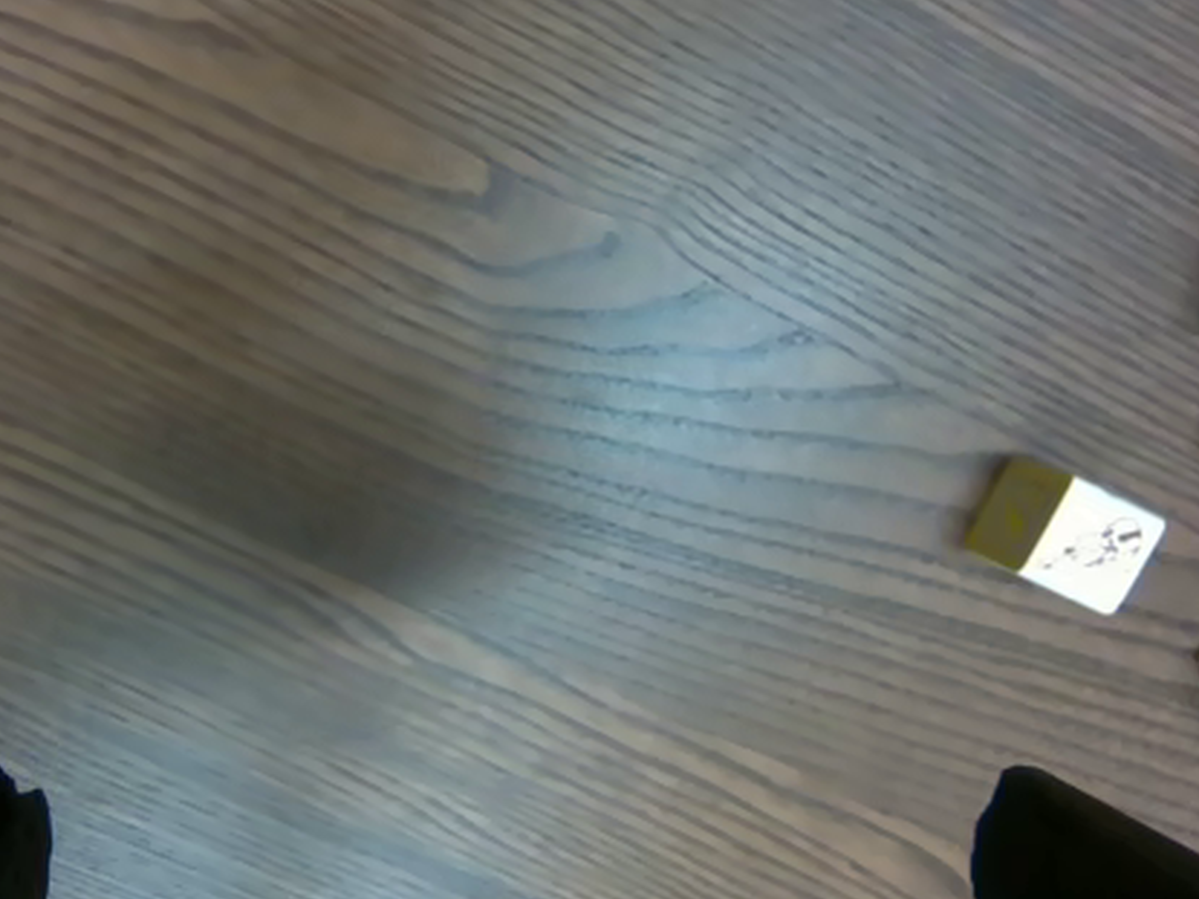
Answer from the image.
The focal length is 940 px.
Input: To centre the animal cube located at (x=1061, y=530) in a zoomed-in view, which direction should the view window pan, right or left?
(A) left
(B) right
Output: B
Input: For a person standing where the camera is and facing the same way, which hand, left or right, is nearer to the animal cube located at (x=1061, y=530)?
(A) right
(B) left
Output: A
